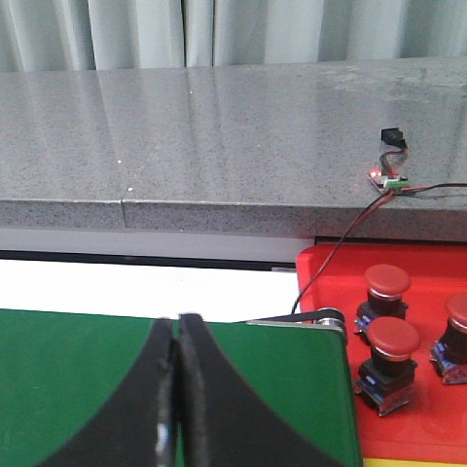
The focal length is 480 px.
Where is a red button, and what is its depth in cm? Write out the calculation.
Location: (393, 336)
Endpoints: (376, 319), (410, 353)
Span in the image = sqrt((410 - 376)^2 + (353 - 319)^2) = 48 px
Real span ≈ 3.5 cm
Distance from the camera = focal length * real span / span in the image = 480 * 3.5 / 48 = 35.0 cm
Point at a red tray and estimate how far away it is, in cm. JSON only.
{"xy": [441, 427], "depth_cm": 37.8}
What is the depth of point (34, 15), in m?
1.106
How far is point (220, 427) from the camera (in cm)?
6.9
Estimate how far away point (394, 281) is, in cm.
41.9
